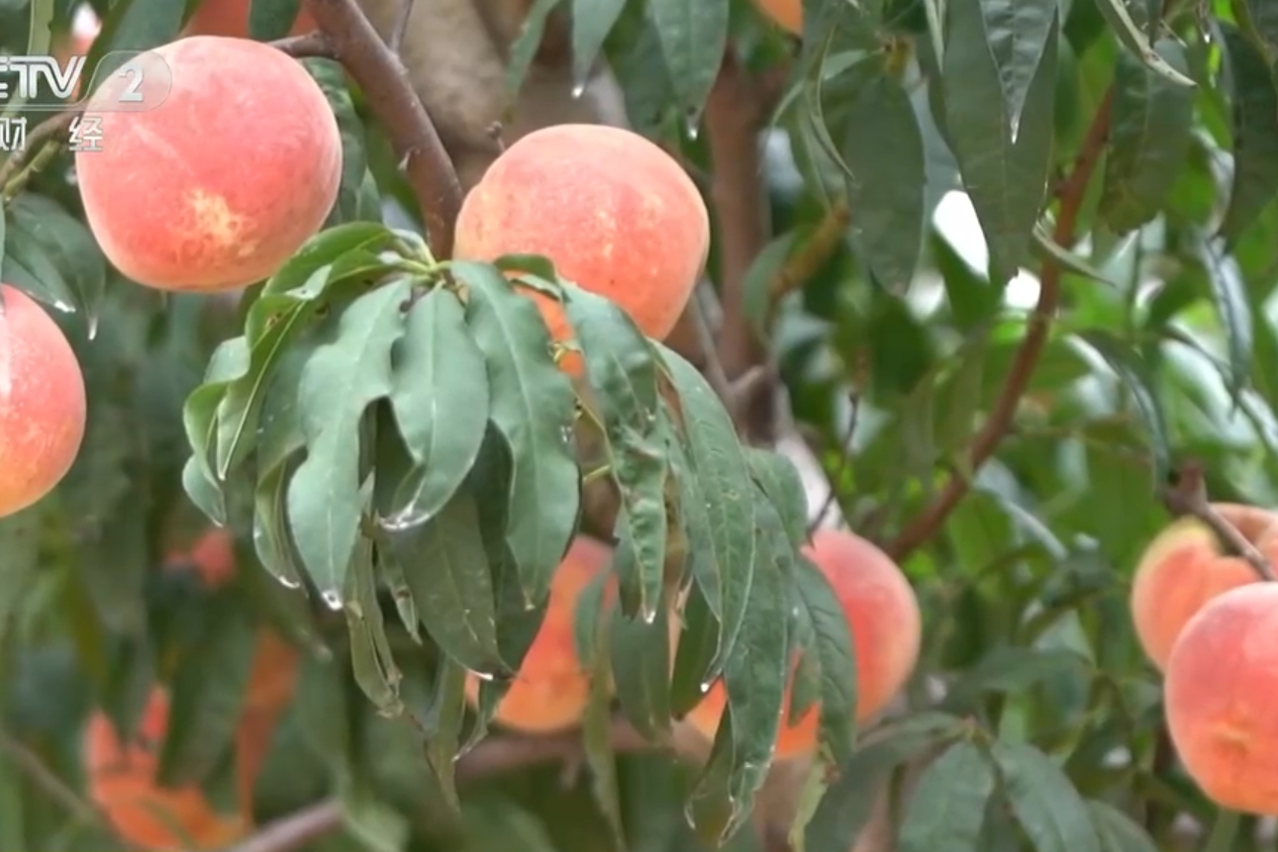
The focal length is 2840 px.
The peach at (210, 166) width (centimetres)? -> 7.8 cm or so.
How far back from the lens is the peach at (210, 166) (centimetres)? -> Roughly 82.9 cm.
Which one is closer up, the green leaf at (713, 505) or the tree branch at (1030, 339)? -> It's the green leaf.
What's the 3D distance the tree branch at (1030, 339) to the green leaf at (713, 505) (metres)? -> They're about 0.303 m apart.
